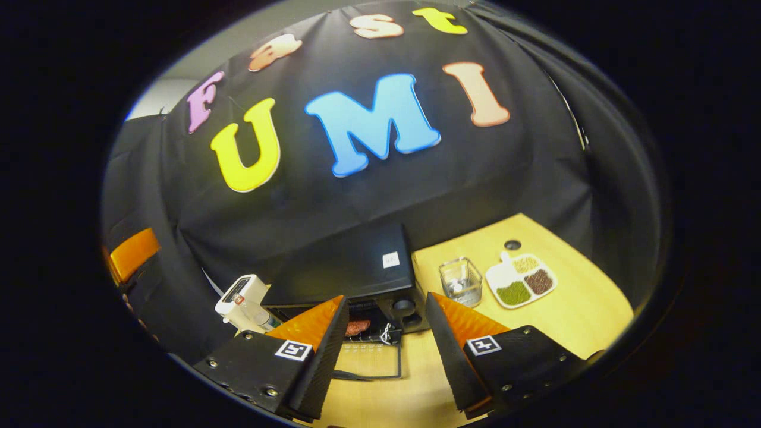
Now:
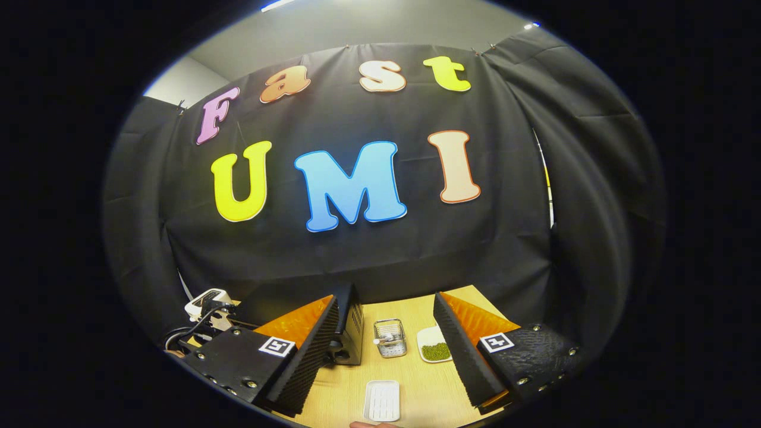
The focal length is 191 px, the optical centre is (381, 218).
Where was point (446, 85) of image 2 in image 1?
[443, 29]
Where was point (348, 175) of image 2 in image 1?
[369, 108]
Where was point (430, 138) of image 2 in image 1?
[445, 68]
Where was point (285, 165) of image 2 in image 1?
[295, 116]
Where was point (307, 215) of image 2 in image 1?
[330, 160]
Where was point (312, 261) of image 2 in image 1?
[348, 212]
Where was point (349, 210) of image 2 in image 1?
[377, 144]
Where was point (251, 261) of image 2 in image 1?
[277, 230]
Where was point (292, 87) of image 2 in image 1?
[283, 50]
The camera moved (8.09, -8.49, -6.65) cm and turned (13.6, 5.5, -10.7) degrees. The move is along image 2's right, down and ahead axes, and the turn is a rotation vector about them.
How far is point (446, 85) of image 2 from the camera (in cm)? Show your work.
Match in image 1: (443, 29)
Lens distortion: too large to triangulate
Depth by eye ≈ 60.9 cm
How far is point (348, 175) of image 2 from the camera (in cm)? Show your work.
Match in image 1: (369, 108)
Lens distortion: too large to triangulate
Depth by eye ≈ 62.5 cm
